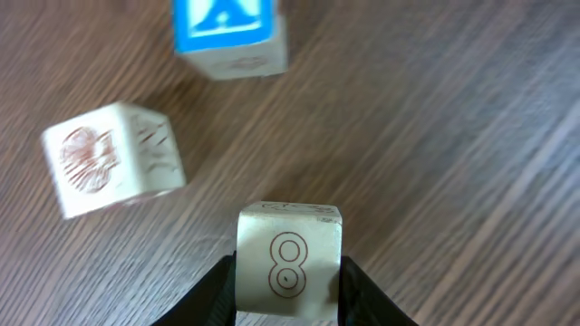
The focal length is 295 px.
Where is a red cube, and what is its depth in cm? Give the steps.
Position in the image: (113, 159)
Opposite edges: (99, 108), (124, 200)
Size in pixels = √((124 - 99)² + (200 - 108)²) = 95 px
Physical size ≈ 3.0 cm
Distance = focal length × physical size / size in pixels = 295 × 3.0 / 95 = 9.3 cm
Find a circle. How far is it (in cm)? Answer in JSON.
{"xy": [288, 280], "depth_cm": 8.4}
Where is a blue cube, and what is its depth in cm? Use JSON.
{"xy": [231, 32], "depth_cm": 8.6}
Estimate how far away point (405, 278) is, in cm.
10.7
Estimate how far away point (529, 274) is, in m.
0.102
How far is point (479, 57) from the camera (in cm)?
10.5
